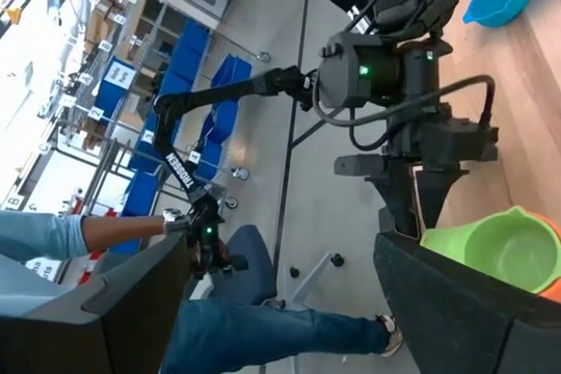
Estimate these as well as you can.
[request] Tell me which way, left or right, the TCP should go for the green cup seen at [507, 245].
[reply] right
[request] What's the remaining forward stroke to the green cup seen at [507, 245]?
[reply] 202 mm
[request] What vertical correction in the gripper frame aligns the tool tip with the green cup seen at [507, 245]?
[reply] down 117 mm
